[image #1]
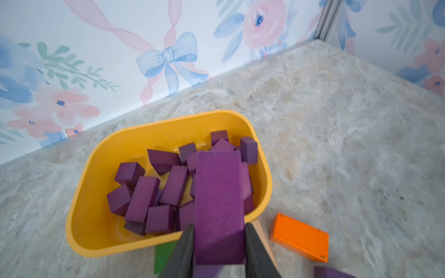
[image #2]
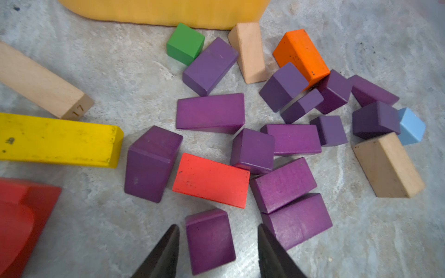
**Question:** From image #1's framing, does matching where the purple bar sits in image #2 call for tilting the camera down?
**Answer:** yes

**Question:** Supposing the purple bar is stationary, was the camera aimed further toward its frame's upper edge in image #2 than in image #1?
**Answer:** no

